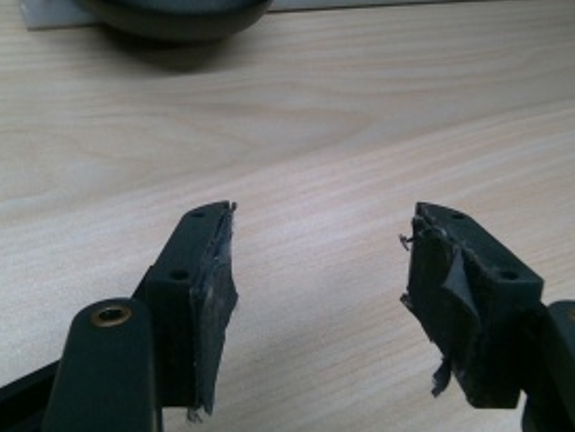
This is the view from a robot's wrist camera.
depth separation the point at (439, 306) to the point at (348, 11) ... 16.2cm
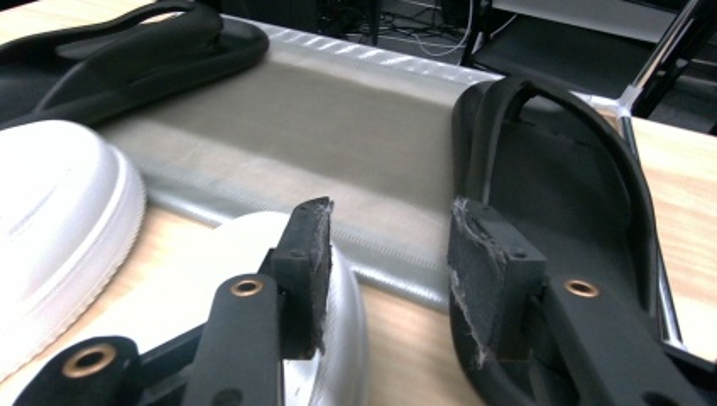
depth separation the point at (508, 261) to the point at (712, 176) ... 22.3cm
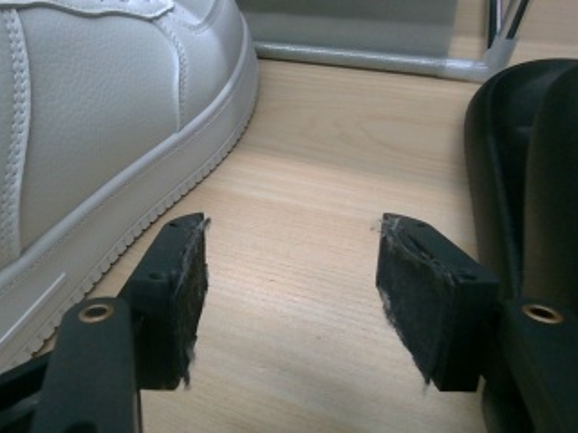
depth separation the point at (512, 210) to the point at (295, 211) ... 3.7cm
